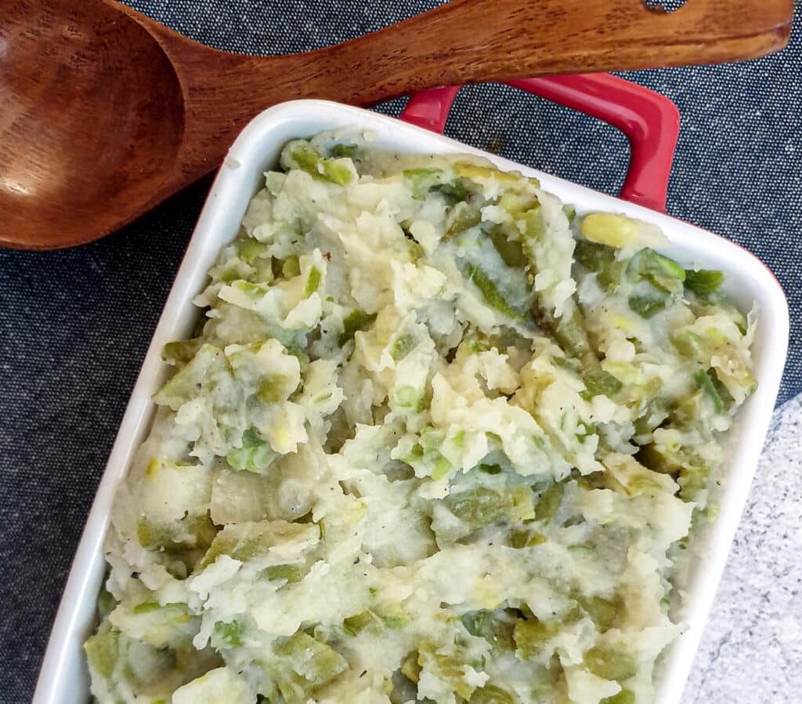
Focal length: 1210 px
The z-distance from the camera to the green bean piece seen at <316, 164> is 33.8 cm.
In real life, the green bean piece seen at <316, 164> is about 2.0 cm long.
